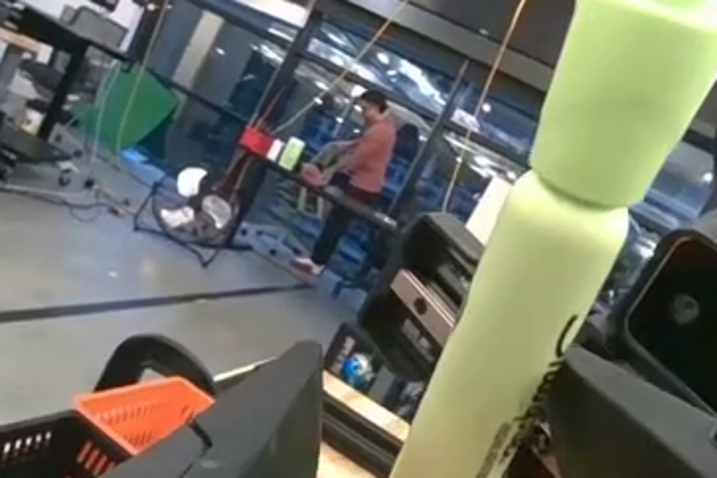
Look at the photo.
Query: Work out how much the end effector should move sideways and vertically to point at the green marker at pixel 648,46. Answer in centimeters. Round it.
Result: 2 centimetres to the right; 5 centimetres up
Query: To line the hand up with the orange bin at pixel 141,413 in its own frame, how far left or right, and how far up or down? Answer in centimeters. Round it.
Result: 18 centimetres to the left; 20 centimetres down
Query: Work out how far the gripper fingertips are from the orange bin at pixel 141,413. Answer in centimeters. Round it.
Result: 40 centimetres
